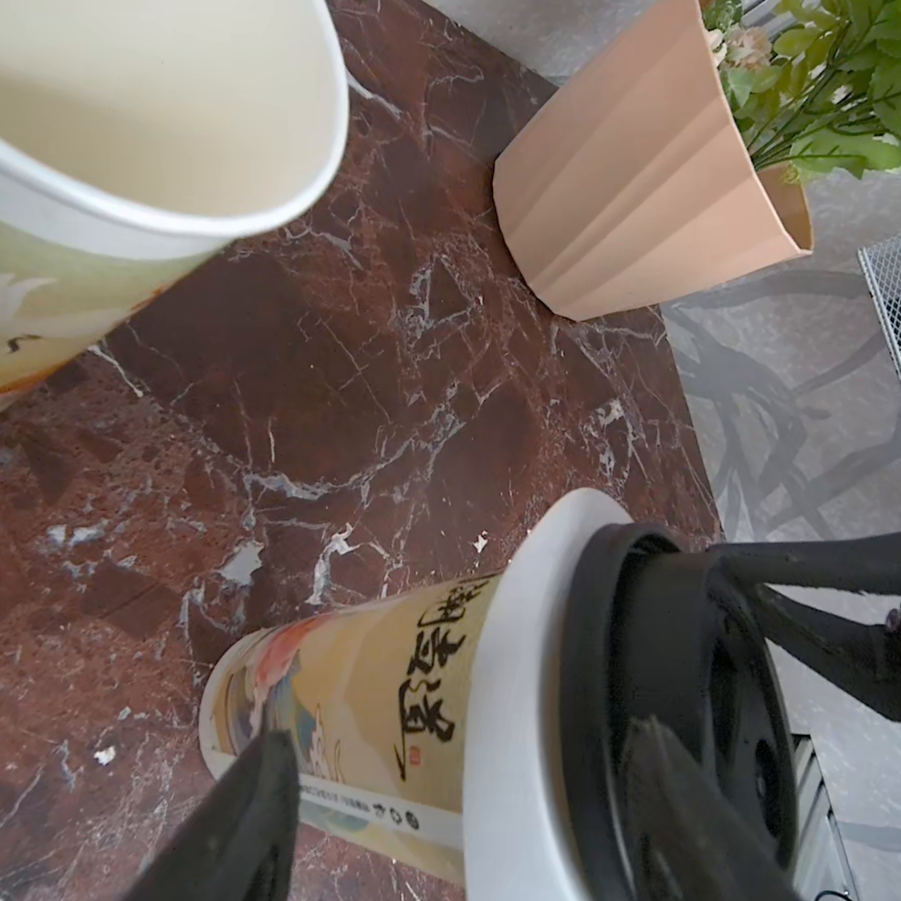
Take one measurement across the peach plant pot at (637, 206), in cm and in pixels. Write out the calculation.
True size ≈ 17.7 cm
Opposite edges: (497, 211), (732, 118)
Apparent size = sqrt((732 - 497)^2 + (211 - 118)^2) = 253 px
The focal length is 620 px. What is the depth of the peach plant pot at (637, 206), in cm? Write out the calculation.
Distance from the camera = focal length * true size / apparent size = 620 * 17.7 / 253 = 43.4 cm
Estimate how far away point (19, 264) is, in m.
0.103
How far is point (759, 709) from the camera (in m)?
0.146
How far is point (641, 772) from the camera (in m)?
0.087
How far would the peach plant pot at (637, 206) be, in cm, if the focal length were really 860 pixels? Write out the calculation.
Distance from the camera = focal length * true size / apparent size = 860 * 17.7 / 253 = 60.2 cm
